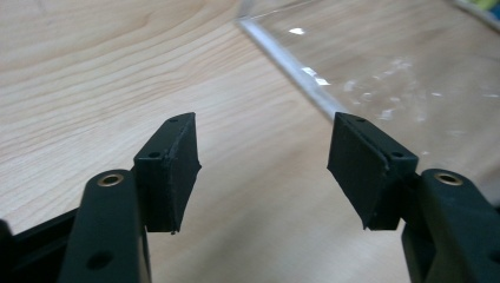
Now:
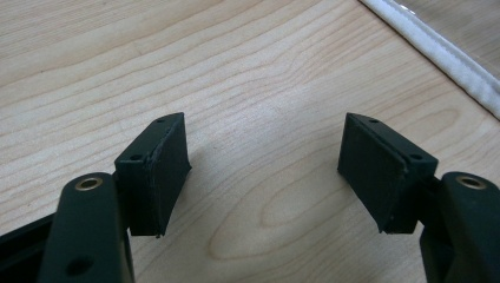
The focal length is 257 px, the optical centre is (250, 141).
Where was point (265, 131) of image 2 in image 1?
[166, 114]
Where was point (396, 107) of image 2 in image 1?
[257, 99]
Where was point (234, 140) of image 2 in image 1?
[143, 120]
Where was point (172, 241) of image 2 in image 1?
hidden
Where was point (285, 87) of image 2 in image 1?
[183, 86]
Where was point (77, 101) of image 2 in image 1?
[26, 94]
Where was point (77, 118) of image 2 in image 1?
[26, 105]
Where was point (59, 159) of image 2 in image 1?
[11, 133]
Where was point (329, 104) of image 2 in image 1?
[212, 97]
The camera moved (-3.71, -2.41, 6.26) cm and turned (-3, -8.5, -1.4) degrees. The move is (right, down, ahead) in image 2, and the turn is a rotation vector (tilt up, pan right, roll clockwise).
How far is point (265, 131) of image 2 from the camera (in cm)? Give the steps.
In image 1: (166, 114)
Lens distortion: small
Corrected for the turn = (166, 114) rotated by (3, 8.5, 1.4) degrees = (207, 100)
Disparity in x = 207 - 265 = -58 px
Pixels from centre = 207 - 250 = -43 px
Depth = (focal length × move right - pixels from centre × move ahead) / disparity = (257 × (-3.71) - (-43) × 6.26) / (-58) = (-953.47 - (-269.18)) / (-58) = -684.29 / (-58) = 11.8 cm
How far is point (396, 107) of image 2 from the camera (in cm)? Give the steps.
In image 1: (257, 99)
Lens distortion: small
Corrected for the turn = (257, 99) rotated by (3, 8.5, 1.4) degrees = (297, 85)
Disparity in x = 297 - 396 = -99 px
Pixels from centre = 297 - 250 = 47 px
Depth = (focal length × move right - pixels from centre × move ahead) / disparity = (257 × (-3.71) - 47 × 6.26) / (-99) = (-953.47 - 294.22) / (-99) = -1247.69 / (-99) = 12.6 cm
